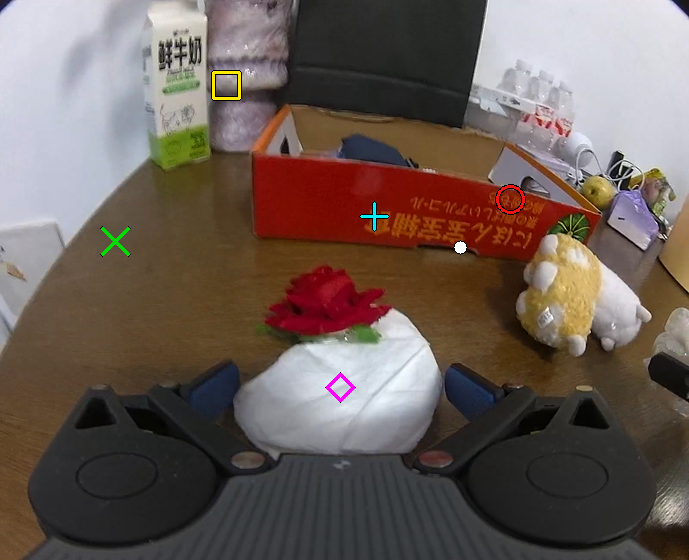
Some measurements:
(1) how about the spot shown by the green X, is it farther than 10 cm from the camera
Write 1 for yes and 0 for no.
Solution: 1
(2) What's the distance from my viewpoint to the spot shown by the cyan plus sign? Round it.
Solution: Its depth is about 24 cm.
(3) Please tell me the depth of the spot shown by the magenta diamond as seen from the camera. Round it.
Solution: Approximately 14 cm.
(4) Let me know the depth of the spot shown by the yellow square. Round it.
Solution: Roughly 33 cm from the viewpoint.
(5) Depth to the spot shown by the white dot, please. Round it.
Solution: Approximately 26 cm.
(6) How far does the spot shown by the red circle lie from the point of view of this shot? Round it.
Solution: I'd estimate 23 cm.
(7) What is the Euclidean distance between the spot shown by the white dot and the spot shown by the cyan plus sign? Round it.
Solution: The distance is about 8 cm.
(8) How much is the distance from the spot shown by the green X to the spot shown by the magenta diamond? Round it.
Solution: They're about 24 cm apart.
